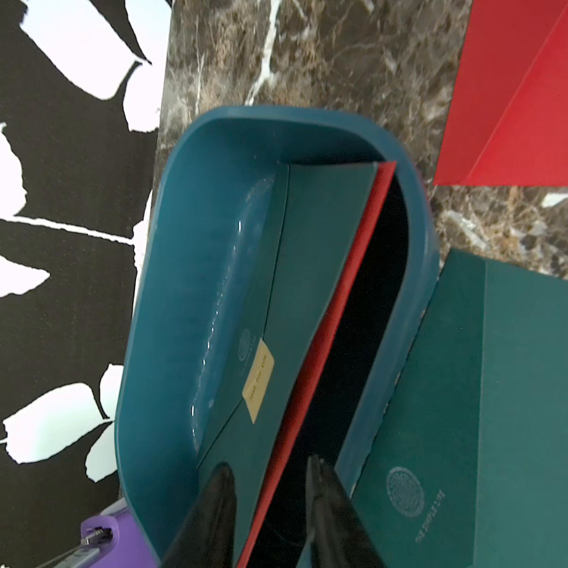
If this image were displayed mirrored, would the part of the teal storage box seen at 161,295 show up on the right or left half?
right

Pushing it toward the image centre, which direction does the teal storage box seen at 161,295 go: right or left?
right

